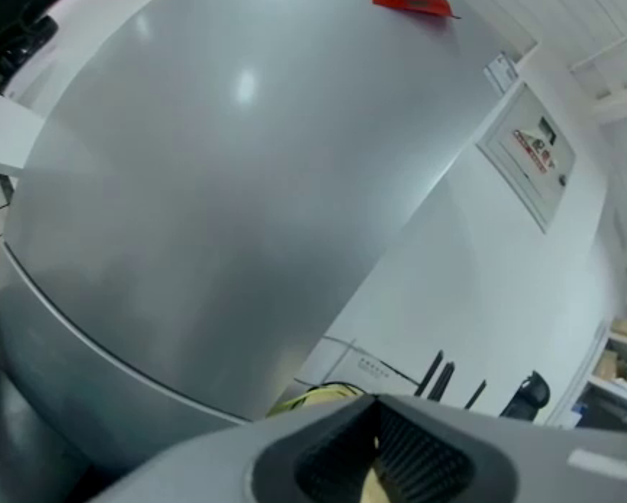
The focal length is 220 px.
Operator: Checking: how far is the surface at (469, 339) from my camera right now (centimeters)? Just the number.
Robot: 56.1
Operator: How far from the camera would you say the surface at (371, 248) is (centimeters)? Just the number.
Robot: 27.0
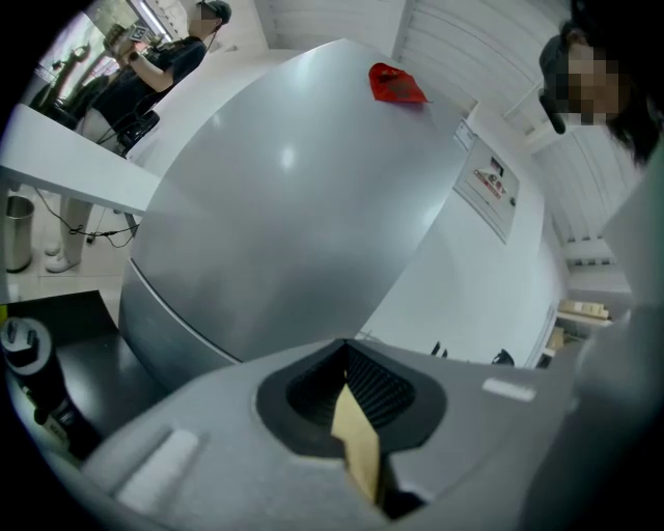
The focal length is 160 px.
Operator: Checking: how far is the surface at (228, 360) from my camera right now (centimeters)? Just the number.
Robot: 23.2
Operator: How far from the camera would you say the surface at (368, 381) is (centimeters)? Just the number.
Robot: 7.7
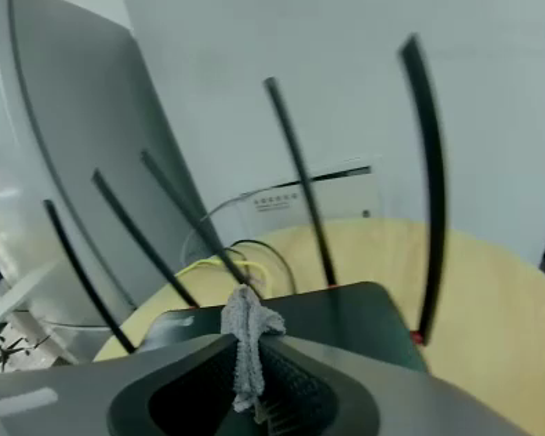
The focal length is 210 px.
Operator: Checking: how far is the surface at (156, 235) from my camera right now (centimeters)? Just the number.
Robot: 48.3
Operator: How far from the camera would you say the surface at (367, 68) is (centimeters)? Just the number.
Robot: 30.7
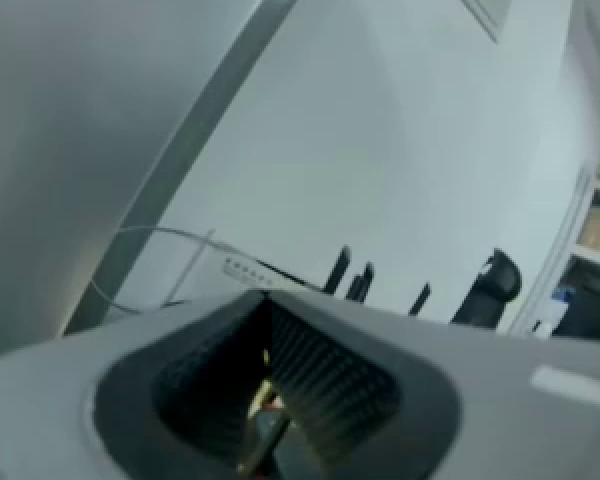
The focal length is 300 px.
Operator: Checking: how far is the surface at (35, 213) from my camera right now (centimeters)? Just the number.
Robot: 14.8
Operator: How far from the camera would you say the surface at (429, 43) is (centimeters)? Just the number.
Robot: 54.8
